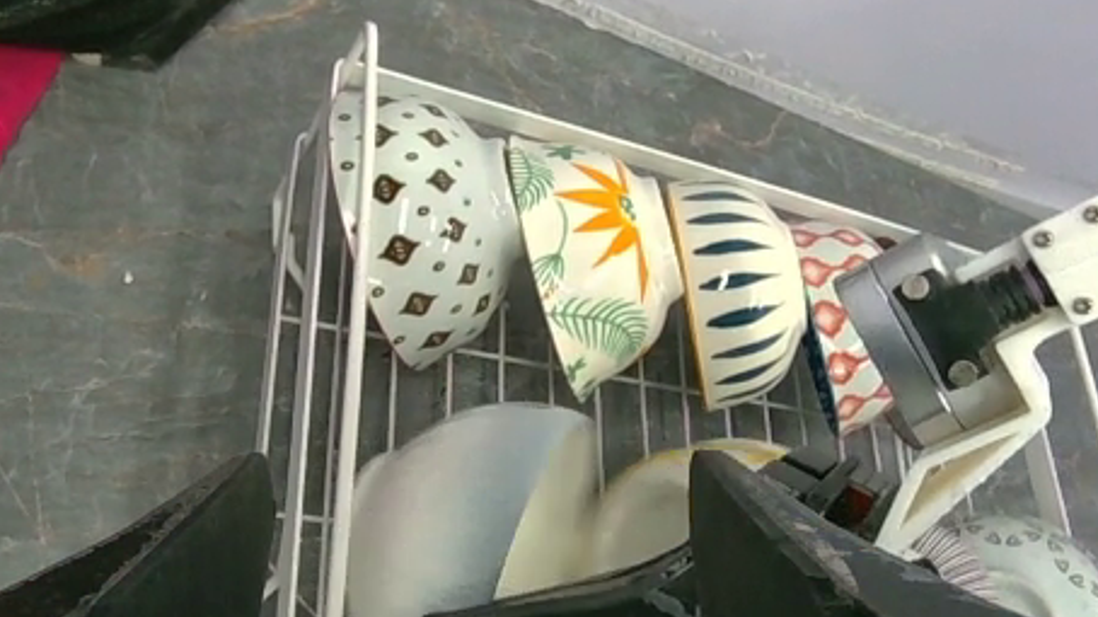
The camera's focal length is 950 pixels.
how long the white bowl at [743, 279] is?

~9.6cm

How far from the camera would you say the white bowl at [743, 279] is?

~40.4cm

